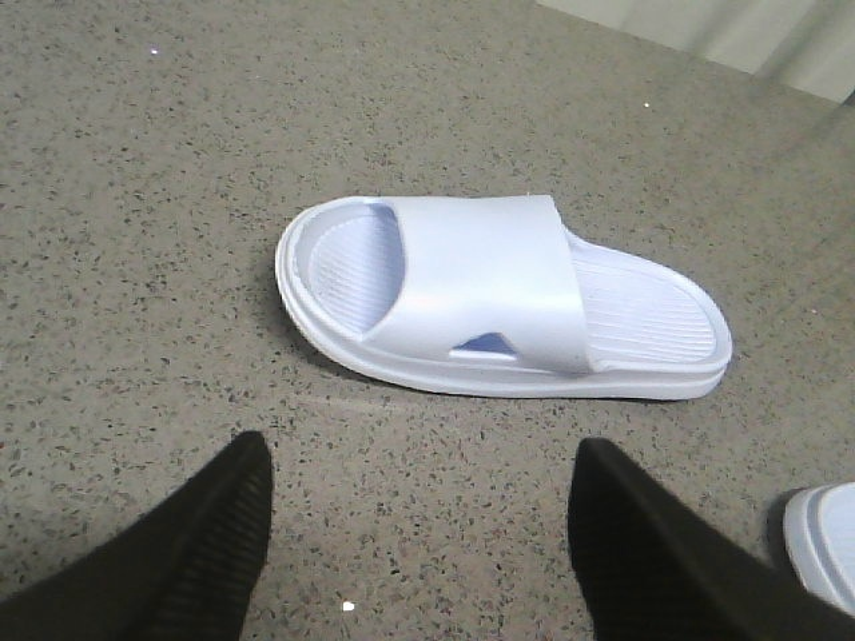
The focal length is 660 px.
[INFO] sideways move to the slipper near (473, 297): right by 2 cm
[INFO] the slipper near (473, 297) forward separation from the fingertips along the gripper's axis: 16 cm
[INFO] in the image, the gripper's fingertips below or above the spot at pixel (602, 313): below
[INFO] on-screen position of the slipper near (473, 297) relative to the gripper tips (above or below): above
